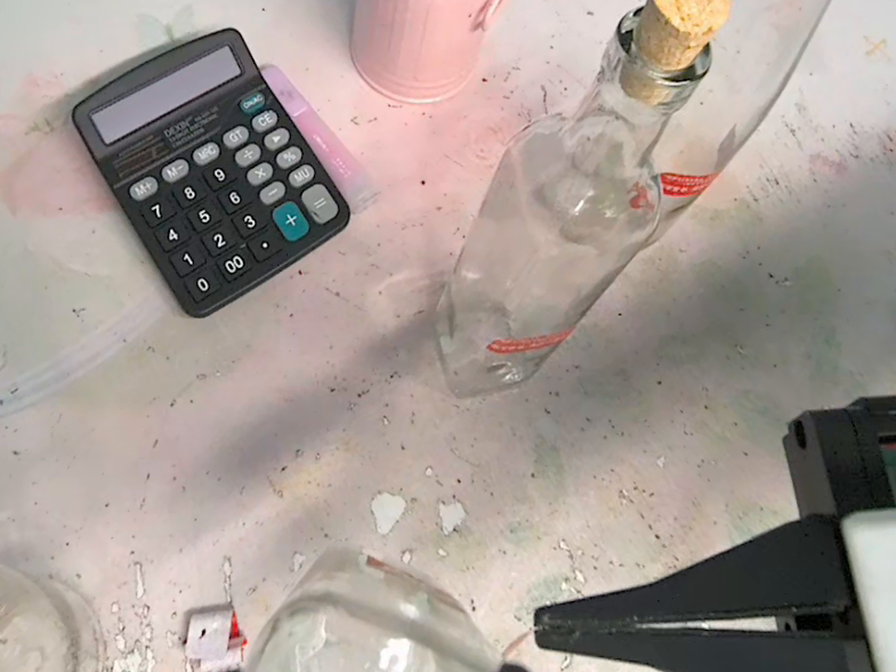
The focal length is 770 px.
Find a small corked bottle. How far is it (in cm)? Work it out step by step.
Position in the image: (566, 220)
Opposite edges: (521, 132), (650, 238)
Apparent size = √((650 - 521)² + (238 - 132)²) = 167 px
Actual size ≈ 6.3 cm
Depth = focal length · actual size / apparent size = 770 · 6.3 / 167 = 29.0 cm
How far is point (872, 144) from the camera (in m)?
0.56
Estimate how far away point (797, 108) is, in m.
0.57
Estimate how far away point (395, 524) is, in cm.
42.0
